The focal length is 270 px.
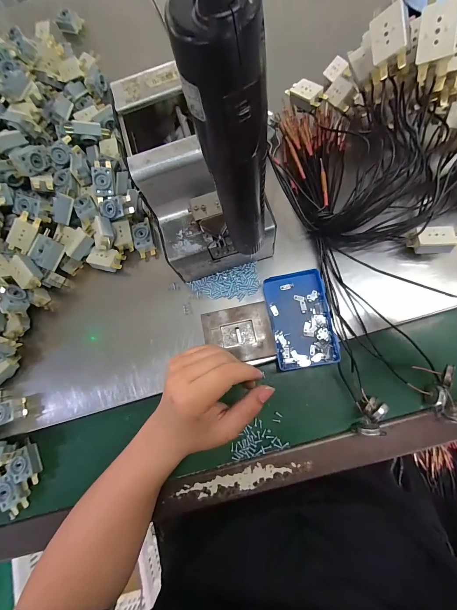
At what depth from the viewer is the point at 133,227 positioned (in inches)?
14.96

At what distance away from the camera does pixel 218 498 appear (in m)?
0.325

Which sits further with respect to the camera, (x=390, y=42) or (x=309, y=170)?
(x=309, y=170)

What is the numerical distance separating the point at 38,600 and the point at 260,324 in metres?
0.332

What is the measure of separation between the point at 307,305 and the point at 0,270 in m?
0.388

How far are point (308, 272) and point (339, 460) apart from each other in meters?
0.226

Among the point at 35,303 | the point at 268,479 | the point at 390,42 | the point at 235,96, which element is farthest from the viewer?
the point at 35,303

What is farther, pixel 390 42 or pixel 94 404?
pixel 94 404

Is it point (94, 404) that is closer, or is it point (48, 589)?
point (48, 589)

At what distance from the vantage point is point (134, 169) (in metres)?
0.245

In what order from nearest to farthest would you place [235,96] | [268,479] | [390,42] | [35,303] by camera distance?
[235,96] → [390,42] → [268,479] → [35,303]

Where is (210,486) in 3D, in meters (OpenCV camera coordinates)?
(-0.022, 0.217, 0.326)

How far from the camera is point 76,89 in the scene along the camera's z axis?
1.465 feet

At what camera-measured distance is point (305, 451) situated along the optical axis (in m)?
0.324

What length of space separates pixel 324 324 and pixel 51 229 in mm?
381

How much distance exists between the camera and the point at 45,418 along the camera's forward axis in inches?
13.95

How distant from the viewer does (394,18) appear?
236mm

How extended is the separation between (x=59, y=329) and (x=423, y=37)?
1.674 feet

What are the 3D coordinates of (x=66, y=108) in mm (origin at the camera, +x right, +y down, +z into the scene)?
(-247, -300, 418)

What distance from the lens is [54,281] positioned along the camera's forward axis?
0.376 metres

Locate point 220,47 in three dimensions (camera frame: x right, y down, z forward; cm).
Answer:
(-0.3, -9.5, 10.1)

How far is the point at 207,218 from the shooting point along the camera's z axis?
0.274 metres

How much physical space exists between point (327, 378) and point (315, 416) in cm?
4.8
